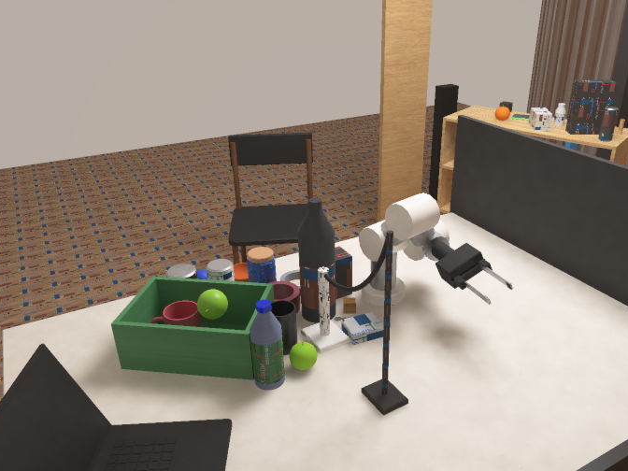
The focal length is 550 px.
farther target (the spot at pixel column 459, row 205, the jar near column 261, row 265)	the spot at pixel column 459, row 205
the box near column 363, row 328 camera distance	1.28 m
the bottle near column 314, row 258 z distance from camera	1.28 m
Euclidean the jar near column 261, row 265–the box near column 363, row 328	0.32 m
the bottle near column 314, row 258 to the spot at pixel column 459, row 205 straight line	0.81 m
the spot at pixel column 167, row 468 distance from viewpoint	0.97 m
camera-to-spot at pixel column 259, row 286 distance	1.30 m
